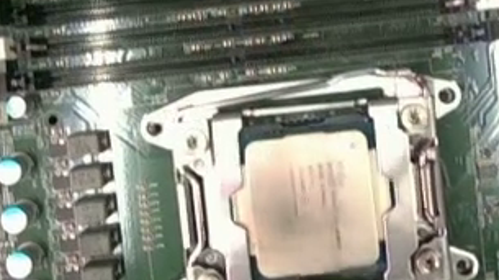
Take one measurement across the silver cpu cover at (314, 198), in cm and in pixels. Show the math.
True span ≈ 8.2 cm
Endpoints: (180, 214), (440, 184)
Span in the image = √((440 − 180)² + (214 − 184)²) = 262 px
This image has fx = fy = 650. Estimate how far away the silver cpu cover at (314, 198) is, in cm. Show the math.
Depth = focal length × true span / span in the image = 650 × 8.2 / 262 = 20.3 cm
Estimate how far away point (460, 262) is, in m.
0.212
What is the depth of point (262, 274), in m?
0.204
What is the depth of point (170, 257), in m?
0.207
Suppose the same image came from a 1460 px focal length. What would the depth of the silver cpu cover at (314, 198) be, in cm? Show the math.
Depth = focal length × true span / span in the image = 1460 × 8.2 / 262 = 45.7 cm
